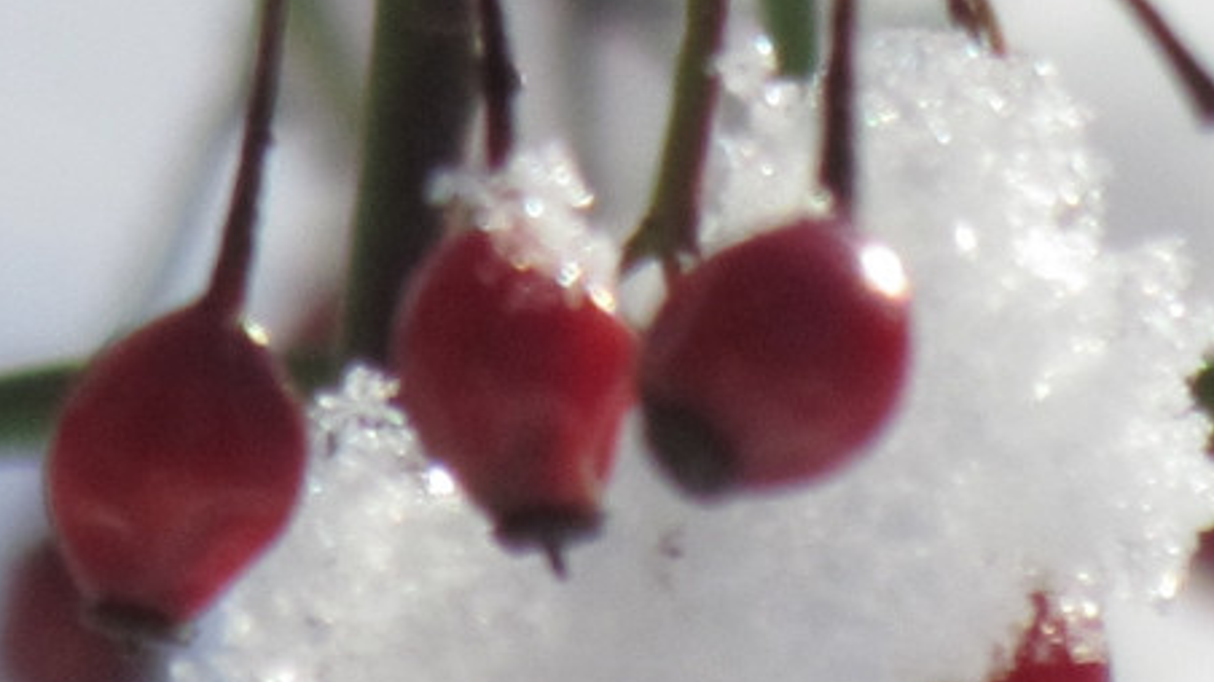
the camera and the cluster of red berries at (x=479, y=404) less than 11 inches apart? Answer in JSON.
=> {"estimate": true}
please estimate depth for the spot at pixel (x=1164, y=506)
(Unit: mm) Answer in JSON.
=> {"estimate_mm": 167}
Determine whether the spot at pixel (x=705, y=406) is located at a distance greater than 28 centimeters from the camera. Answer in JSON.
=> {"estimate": false}
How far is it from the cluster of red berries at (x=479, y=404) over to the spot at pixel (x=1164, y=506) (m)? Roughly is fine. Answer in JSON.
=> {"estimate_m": 0.02}
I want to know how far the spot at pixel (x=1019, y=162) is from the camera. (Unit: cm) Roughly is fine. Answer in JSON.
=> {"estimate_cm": 17}
